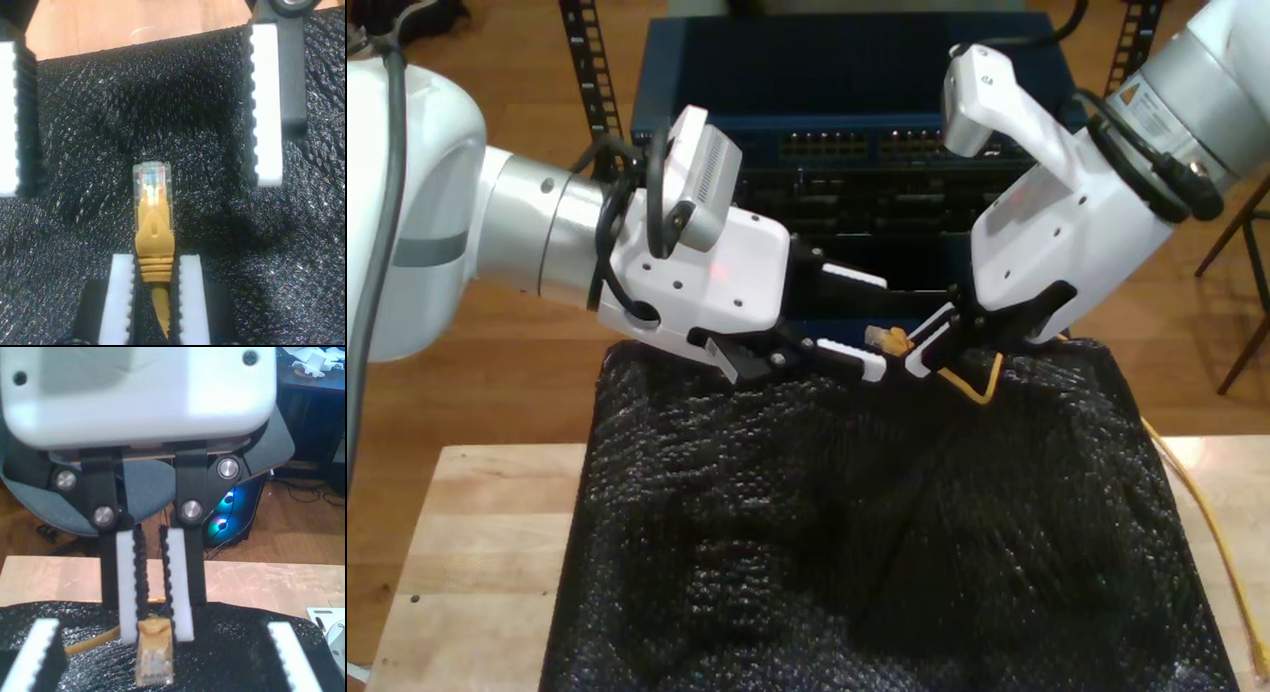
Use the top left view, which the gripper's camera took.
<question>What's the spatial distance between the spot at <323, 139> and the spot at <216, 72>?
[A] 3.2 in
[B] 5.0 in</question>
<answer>B</answer>
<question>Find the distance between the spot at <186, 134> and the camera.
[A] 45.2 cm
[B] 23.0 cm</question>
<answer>A</answer>
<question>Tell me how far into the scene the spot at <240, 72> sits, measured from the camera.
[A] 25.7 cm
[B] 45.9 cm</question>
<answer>B</answer>
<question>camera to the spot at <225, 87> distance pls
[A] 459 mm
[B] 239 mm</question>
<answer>A</answer>
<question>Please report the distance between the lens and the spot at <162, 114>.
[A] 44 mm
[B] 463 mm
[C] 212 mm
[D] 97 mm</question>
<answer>B</answer>
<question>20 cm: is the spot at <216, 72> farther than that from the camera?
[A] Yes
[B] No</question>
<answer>A</answer>
